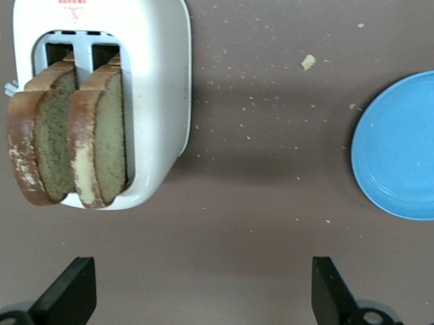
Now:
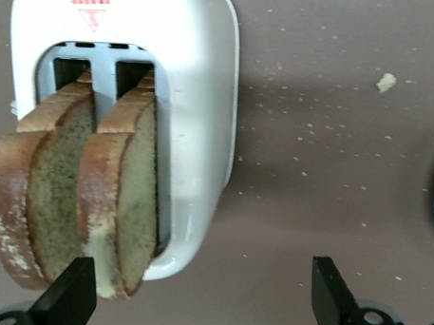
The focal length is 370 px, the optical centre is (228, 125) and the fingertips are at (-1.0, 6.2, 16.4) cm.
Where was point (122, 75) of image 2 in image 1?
[97, 55]
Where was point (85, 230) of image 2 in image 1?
[73, 151]
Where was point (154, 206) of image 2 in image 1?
[122, 151]
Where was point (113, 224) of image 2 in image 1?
[91, 147]
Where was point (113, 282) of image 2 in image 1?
[93, 190]
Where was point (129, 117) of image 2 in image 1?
[102, 80]
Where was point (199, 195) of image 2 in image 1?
[157, 142]
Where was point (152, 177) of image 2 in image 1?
[120, 128]
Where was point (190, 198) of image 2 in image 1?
[149, 144]
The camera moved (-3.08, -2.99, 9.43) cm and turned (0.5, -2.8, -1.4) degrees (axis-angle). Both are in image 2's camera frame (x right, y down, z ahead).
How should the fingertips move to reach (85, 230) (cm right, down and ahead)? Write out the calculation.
Match in image 1: (73, 151)
Lens distortion: small
With the camera's turn undone = (73, 151) rotated by (-0.5, 2.8, 1.4) degrees = (93, 150)
Parallax in y = 150 - 230 = -80 px
Pixels from centre = 150 - 125 = 25 px
Depth = (focal length * move down - pixels from centre * move ahead) / parallax = (370 * (-2.99) - 25 * 9.43) / (-80) = (-1106.3 - 235.75) / (-80) = -1342.05 / (-80) = 16.8 cm
Right of the camera = (x - centre x) * depth / focal length = (85 - 228) * 16.8 / 370 = -6.5 cm
Down from the camera = (y - centre y) * depth / focal length = (230 - 125) * 16.8 / 370 = 4.8 cm
Offset = (right, down, depth) - fingertips = (-6.5, 4.8, 16.8) - (-1.0, 6.2, 16.4) = (-5.5, -1.4, 0.4) cm
Between the fingers? no
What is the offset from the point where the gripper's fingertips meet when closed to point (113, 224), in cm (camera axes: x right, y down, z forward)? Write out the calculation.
Match in image 1: (91, 147)
Lens distortion: small
With the camera's turn undone = (91, 147) rotated by (-0.5, 2.8, 1.4) degrees = (111, 147)
Parallax in y = 147 - 224 = -77 px
Pixels from centre = 147 - 125 = 22 px
Depth = (focal length * move down - pixels from centre * move ahead) / parallax = (370 * (-2.99) - 22 * 9.43) / (-77) = (-1106.3 - 207.46) / (-77) = -1313.76 / (-77) = 17.1 cm
Right of the camera = (x - centre x) * depth / focal length = (113 - 228) * 17.1 / 370 = -5.3 cm
Down from the camera = (y - centre y) * depth / focal length = (224 - 125) * 17.1 / 370 = 4.6 cm
Offset = (right, down, depth) - fingertips = (-5.3, 4.6, 17.1) - (-1.0, 6.2, 16.4) = (-4.3, -1.6, 0.7) cm
Between the fingers? maybe
